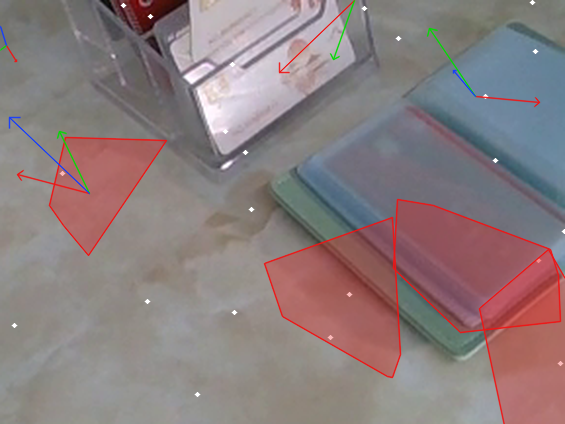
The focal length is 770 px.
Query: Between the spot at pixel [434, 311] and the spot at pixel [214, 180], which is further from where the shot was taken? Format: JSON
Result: {"value": "spot at pixel [214, 180]"}
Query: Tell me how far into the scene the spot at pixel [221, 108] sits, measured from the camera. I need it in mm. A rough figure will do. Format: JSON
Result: {"value_mm": 332}
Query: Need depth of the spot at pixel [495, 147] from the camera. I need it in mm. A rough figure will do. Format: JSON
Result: {"value_mm": 340}
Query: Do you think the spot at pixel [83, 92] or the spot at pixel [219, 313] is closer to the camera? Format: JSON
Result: {"value": "spot at pixel [219, 313]"}
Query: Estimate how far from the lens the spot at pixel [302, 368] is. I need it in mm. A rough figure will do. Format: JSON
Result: {"value_mm": 287}
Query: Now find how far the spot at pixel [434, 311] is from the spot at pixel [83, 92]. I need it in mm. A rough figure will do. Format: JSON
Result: {"value_mm": 197}
